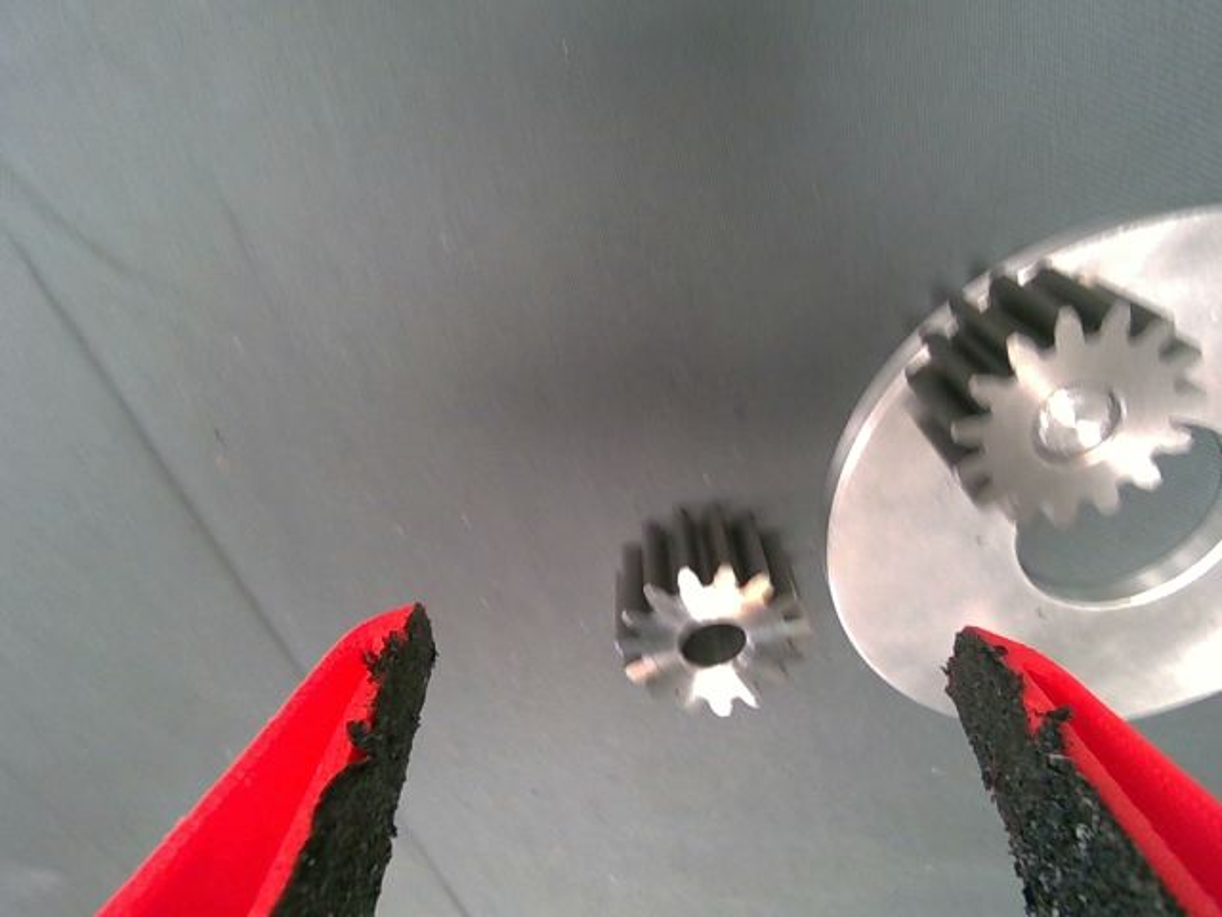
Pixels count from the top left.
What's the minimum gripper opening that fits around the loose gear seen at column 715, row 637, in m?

I'd say 0.039 m.

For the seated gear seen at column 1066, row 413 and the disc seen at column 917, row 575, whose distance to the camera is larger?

That's the disc.

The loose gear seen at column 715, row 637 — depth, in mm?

About 167 mm.

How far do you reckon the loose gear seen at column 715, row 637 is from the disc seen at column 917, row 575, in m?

Somewhere around 0.050 m.

